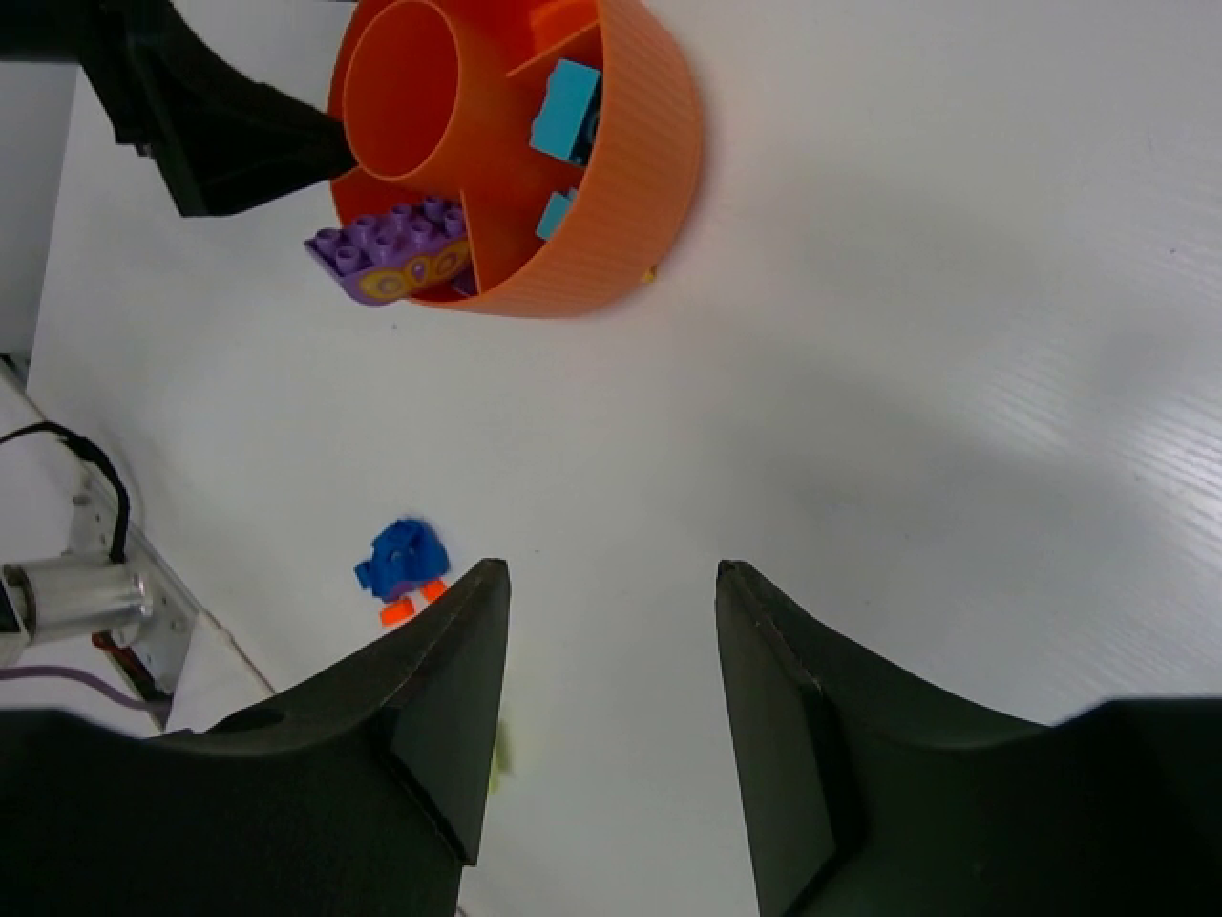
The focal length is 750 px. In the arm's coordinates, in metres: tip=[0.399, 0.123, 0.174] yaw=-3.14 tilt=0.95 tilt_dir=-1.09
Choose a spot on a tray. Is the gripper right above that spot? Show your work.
Tray: at (611, 211)
Spot straight below the gripper: (863, 499)
Error right in the picture ~ -0.070 m
Error up in the picture ~ 0.108 m
Picture right, in the arm's axes = (cos(yaw), sin(yaw)) = (cos(-3.14), sin(-3.14)) = (-1.000, -0.002)
Picture up, in the arm's axes = (-sin(yaw), cos(yaw)) = (0.002, -1.000)
Move = error right * picture right + error up * picture up = -0.070 * (-1.000, -0.002) + 0.108 * (0.002, -1.000) = (0.070, -0.108) m
Target = tip + move = (0.399, 0.123) + (0.070, -0.108) = (0.469, 0.015) m
Length of the move = sqrt(0.070**2 + (-0.108)**2) = 0.129 m
Lined up (within 0.02 m)? 0.129 >= 0.02, so no
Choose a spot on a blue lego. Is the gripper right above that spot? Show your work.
Blue lego: at (401, 558)
Spot straight below the gripper: (863, 499)
Error right in the picture ~ -0.256 m
Error up in the picture ~ -0.045 m
Picture right, in the arm's axes = (cos(yaw), sin(yaw)) = (cos(-3.14), sin(-3.14)) = (-1.000, -0.002)
Picture up, in the arm's axes = (-sin(yaw), cos(yaw)) = (0.002, -1.000)
Move = error right * picture right + error up * picture up = -0.256 * (-1.000, -0.002) + (-0.045) * (0.002, -1.000) = (0.256, 0.046) m
Target = tip + move = (0.399, 0.123) + (0.256, 0.046) = (0.655, 0.169) m
Length of the move = sqrt(0.256**2 + 0.046**2) = 0.260 m
Lined up (within 0.02 m)? 0.260 >= 0.02, so no
